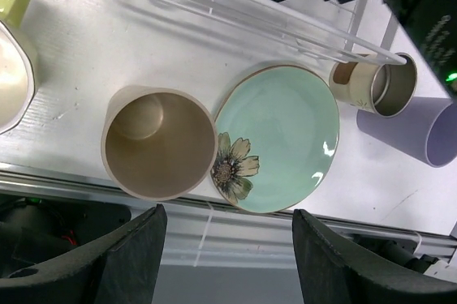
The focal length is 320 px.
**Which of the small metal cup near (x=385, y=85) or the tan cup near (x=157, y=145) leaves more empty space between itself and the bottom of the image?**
the small metal cup

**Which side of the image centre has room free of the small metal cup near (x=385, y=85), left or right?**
left

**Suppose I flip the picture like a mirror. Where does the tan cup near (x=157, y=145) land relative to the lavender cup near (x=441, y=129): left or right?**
right

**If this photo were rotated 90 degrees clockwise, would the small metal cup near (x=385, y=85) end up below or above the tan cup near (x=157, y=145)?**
below

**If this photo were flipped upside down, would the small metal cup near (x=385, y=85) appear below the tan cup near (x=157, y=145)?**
yes

